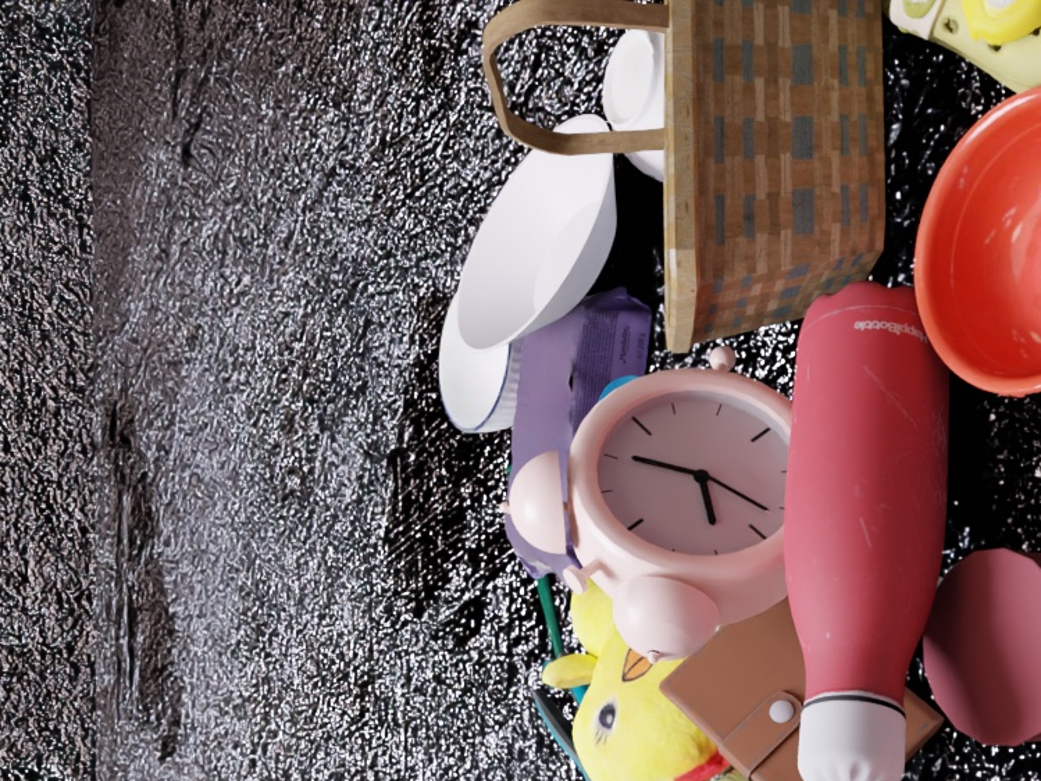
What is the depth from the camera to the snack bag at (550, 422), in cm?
87.6
